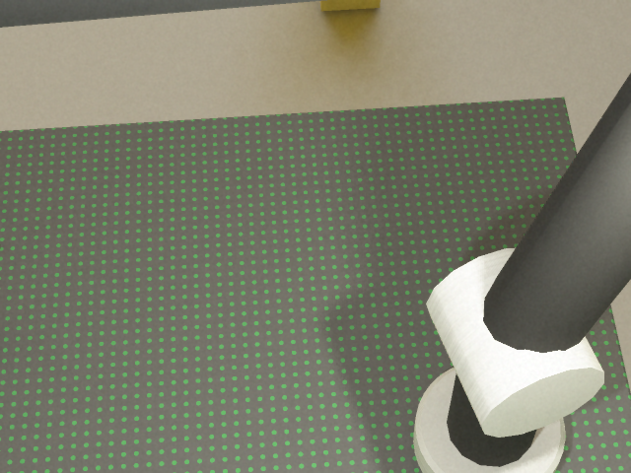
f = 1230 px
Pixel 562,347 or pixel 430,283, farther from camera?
Pixel 430,283.
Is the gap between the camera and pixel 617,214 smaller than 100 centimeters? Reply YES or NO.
YES.
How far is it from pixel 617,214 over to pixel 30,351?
53.4 centimeters.
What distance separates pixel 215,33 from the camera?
221.4 centimeters.
